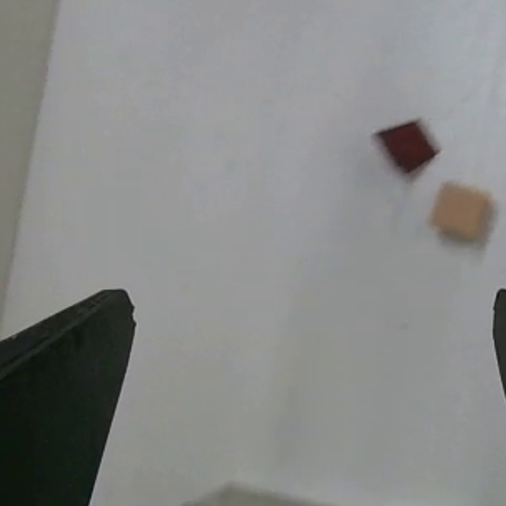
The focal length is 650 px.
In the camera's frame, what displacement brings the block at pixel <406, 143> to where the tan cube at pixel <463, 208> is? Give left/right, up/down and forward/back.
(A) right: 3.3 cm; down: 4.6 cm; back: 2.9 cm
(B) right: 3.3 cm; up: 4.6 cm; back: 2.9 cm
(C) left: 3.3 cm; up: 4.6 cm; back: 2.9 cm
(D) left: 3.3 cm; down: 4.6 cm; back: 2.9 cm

A

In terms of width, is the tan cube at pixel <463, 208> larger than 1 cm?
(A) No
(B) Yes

B

